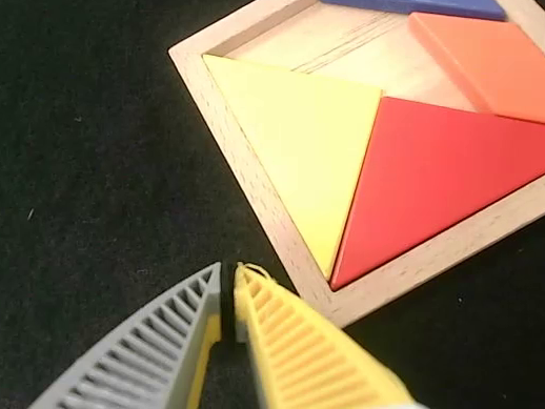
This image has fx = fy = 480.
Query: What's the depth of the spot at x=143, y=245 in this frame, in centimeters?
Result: 16.8
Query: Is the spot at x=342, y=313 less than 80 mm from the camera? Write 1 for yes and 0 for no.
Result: 0
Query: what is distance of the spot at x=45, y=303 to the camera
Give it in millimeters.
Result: 166
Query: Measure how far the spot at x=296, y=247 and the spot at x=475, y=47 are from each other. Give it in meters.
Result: 0.096
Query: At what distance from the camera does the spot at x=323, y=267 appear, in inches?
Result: 6.2
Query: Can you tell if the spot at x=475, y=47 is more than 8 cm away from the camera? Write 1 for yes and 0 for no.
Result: 1
